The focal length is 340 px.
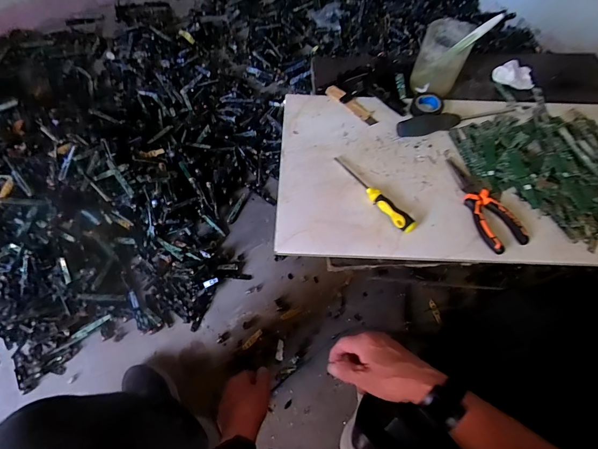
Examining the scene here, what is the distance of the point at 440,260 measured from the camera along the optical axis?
0.464 m

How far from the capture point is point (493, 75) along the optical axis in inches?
24.59

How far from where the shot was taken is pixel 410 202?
0.510 metres

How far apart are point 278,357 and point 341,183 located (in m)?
0.495

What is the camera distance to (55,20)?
120.3 centimetres

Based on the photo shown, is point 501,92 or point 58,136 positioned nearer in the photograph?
point 501,92

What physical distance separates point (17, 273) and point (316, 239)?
763 millimetres

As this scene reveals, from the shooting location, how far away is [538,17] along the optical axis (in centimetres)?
102.8

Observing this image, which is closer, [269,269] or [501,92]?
[501,92]

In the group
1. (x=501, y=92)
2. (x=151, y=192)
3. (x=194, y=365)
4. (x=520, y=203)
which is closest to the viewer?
(x=520, y=203)

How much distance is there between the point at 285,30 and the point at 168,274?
3.113ft

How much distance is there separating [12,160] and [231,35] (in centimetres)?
81.3

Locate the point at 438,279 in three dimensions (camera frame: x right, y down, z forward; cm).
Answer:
(35.8, 14.1, 86.9)

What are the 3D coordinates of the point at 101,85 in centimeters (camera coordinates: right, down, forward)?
(-65.4, -46.0, 112.2)

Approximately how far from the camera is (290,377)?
2.603 feet

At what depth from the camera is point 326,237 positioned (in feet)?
1.585

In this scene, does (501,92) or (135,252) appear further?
(135,252)

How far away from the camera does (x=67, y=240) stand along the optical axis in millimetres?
822

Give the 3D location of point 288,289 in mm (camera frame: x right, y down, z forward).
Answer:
(-27, 170, 886)

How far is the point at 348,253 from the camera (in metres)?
0.472

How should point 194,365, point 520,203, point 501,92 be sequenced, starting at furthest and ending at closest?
point 194,365, point 501,92, point 520,203

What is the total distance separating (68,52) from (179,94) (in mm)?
442

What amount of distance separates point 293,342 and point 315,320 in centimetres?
7.5
